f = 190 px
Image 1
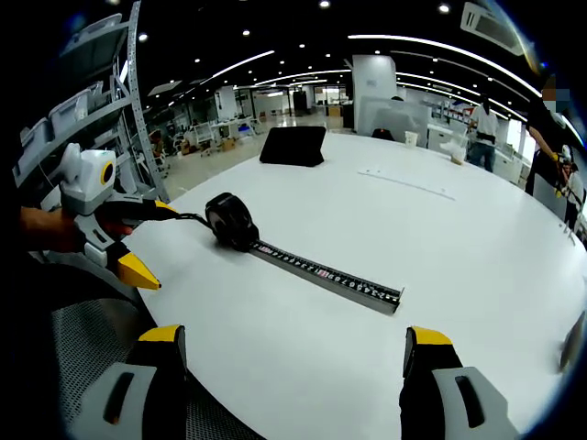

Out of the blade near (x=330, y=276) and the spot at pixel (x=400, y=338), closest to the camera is the spot at pixel (x=400, y=338).
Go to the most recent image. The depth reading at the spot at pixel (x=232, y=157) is 311.8 cm.
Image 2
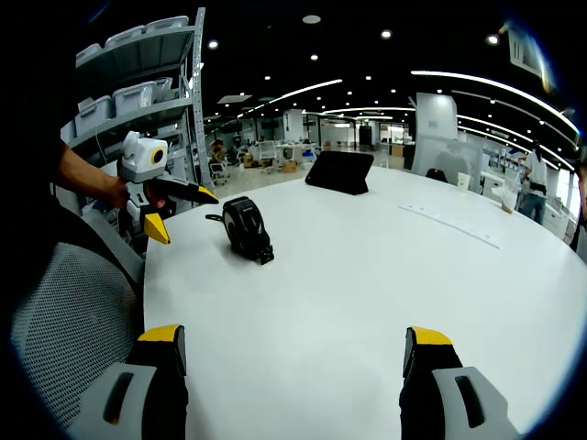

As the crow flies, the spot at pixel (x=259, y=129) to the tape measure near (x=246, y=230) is 571.5 cm.
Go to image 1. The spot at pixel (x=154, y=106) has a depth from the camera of 345.9 cm.
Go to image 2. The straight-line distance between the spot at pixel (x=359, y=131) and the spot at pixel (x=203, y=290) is 573.3 cm.
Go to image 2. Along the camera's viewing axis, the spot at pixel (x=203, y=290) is 23.2 cm out.
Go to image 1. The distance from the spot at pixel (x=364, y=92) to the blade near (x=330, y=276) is 508.8 cm.
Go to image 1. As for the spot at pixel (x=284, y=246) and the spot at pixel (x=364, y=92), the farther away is the spot at pixel (x=364, y=92).
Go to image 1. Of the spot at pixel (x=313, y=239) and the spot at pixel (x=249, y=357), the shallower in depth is the spot at pixel (x=249, y=357).
